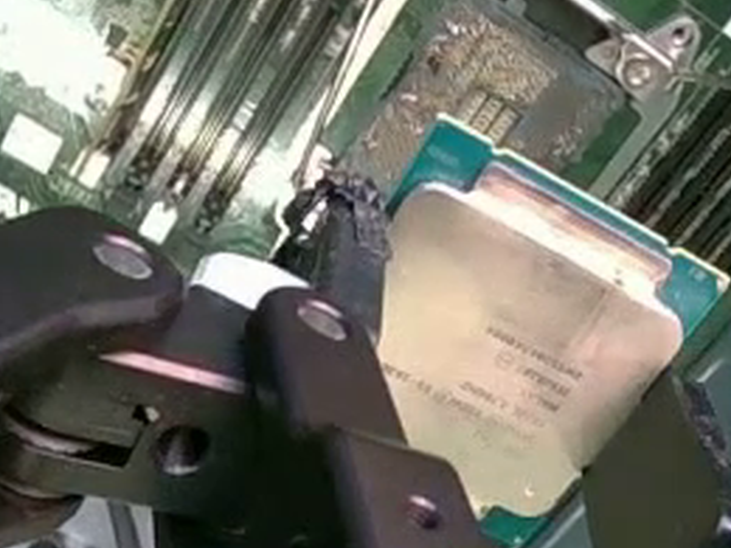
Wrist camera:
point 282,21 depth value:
28.1 centimeters.
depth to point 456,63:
28.4 centimeters.
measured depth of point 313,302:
11.7 centimeters.
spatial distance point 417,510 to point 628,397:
7.3 centimeters.
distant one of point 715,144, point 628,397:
Point 715,144.
